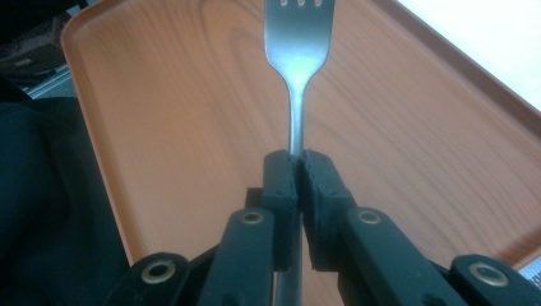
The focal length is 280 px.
Prompt: Pick the farther one: the spot at x=75, y=17 or the spot at x=458, y=237.
Options: the spot at x=75, y=17 | the spot at x=458, y=237
Response: the spot at x=75, y=17

Prompt: Pick the farther one: the spot at x=96, y=49 or the spot at x=461, y=222.
Options: the spot at x=461, y=222 | the spot at x=96, y=49
Response: the spot at x=96, y=49

Prompt: Pick the farther one: the spot at x=513, y=226 or the spot at x=181, y=28.
Options: the spot at x=513, y=226 | the spot at x=181, y=28
Response: the spot at x=181, y=28

Prompt: How far does the spot at x=96, y=49 sit from the spot at x=458, y=237?
Options: 6.9 in | 25.3 in | 48.6 in | 13.2 in
Response: 13.2 in

Prompt: depth of the spot at x=211, y=225
Options: 3.7 in | 5.2 in | 2.6 in | 7.4 in
Response: 7.4 in

Prompt: Can you measure the spot at x=513, y=226 to the spot at x=461, y=222?
Options: 2.2 in | 1.0 in | 0.5 in
Response: 1.0 in

